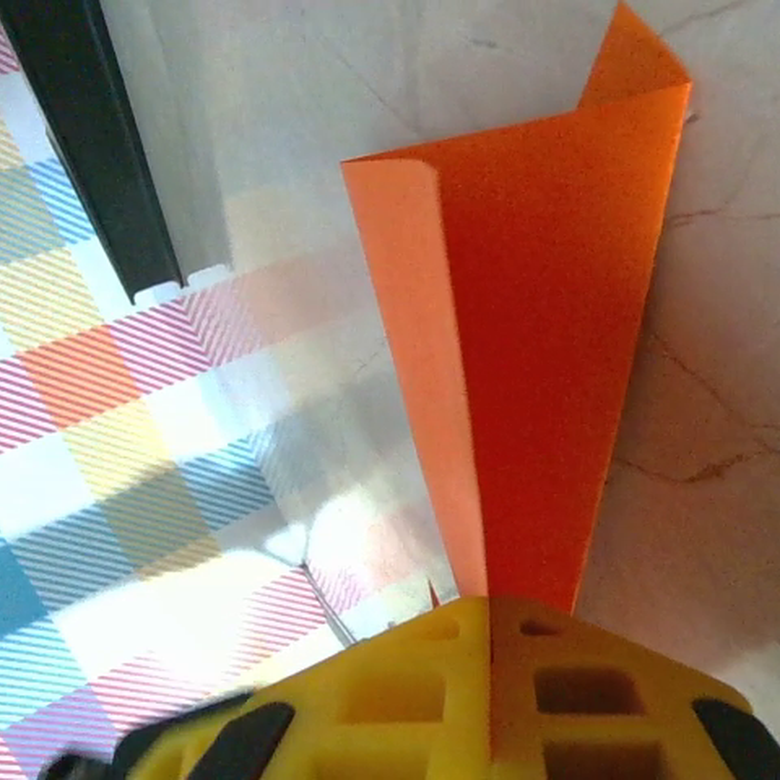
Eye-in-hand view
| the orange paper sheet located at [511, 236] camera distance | 6.7 centimeters |
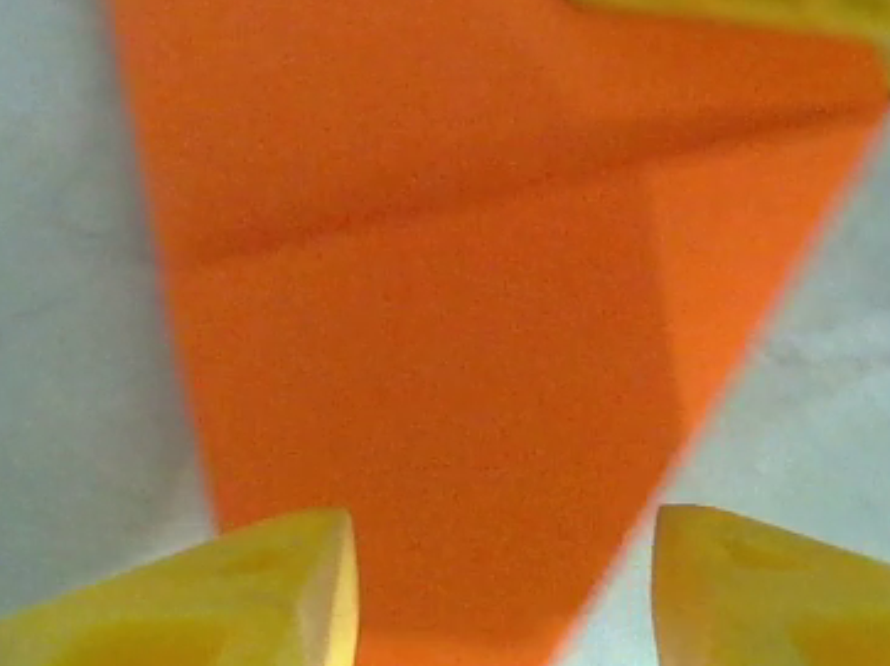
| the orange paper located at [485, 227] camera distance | 12.1 centimeters |
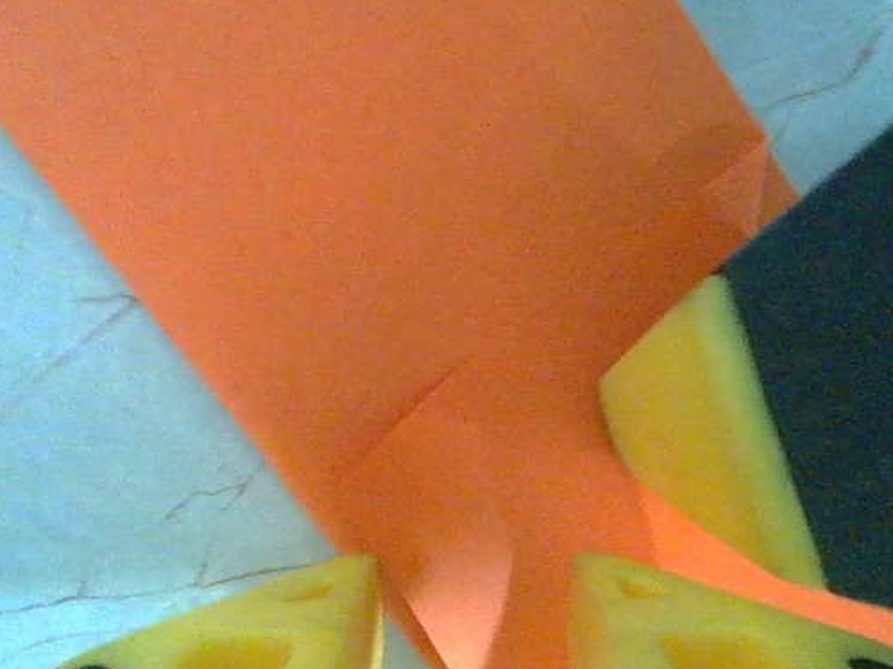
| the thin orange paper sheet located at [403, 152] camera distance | 10.3 centimeters |
